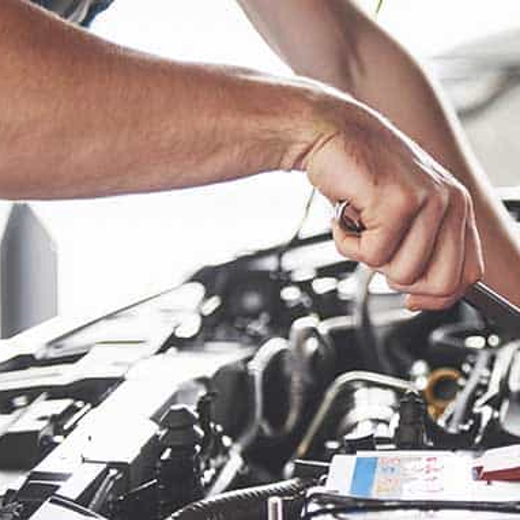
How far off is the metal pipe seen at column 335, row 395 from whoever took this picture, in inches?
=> 62 inches
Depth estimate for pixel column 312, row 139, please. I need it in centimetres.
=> 123 centimetres
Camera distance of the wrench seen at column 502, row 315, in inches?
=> 53 inches
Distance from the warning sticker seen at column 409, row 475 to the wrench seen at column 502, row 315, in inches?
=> 7 inches
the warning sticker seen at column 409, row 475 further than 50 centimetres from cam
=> yes
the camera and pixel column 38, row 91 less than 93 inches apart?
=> yes
